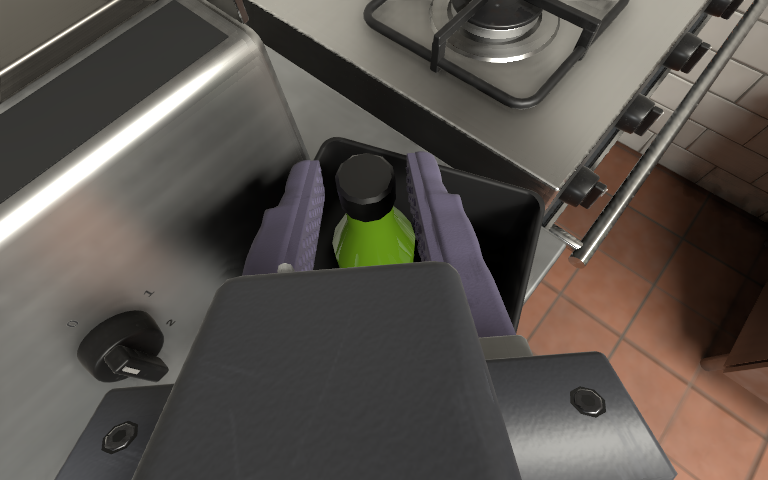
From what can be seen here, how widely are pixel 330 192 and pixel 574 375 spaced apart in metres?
0.169

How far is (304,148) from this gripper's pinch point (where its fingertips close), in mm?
75

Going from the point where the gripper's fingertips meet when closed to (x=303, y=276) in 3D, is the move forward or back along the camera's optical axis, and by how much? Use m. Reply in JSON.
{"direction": "back", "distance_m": 0.116}

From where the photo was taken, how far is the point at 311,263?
0.126 meters

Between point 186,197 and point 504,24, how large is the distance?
0.358 meters

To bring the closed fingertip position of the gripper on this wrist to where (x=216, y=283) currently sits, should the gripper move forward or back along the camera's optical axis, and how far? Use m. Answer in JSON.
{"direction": "forward", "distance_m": 0.066}

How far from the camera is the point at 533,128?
37.4 centimetres

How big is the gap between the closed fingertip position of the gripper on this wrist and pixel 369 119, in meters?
0.208

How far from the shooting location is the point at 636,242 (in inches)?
49.63

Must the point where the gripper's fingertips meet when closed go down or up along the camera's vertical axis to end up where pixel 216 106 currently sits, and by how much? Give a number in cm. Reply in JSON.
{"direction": "up", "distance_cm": 2.8}

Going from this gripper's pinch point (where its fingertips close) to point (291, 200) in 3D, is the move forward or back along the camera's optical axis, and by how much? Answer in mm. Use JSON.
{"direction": "back", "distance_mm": 33}

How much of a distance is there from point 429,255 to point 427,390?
2.77 inches

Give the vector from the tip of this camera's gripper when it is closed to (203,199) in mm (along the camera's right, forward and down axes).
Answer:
(-77, 23, 8)

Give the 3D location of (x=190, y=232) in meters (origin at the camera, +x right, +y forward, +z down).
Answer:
(-0.094, 0.194, -0.004)

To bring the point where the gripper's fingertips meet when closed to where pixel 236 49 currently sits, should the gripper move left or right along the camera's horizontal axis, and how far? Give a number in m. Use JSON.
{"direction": "left", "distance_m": 0.051}

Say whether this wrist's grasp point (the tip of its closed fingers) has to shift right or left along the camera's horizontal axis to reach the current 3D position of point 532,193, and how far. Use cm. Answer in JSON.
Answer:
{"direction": "right", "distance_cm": 7.2}

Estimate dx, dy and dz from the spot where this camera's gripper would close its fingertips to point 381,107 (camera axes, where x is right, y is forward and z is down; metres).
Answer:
(0.005, 0.274, -0.119)

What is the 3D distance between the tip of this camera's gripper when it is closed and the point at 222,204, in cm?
8.1

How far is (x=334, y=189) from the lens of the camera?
0.713 ft

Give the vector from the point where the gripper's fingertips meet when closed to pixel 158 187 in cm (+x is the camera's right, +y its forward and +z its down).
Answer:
(-8.6, 0.0, 0.5)
